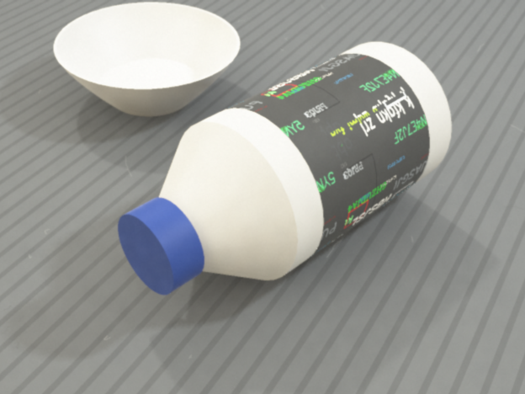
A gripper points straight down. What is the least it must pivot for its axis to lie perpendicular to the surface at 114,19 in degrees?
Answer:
56°.
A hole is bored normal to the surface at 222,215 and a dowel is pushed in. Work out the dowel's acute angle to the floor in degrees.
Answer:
34°.
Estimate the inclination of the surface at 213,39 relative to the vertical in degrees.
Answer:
37°.
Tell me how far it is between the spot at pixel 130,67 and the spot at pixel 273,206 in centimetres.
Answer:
18.0 cm.
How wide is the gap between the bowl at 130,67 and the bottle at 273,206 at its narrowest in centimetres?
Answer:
4.3 cm.
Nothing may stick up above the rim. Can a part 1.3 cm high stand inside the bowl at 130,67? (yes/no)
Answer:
Yes.
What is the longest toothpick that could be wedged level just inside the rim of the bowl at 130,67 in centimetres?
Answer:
9.1 cm.
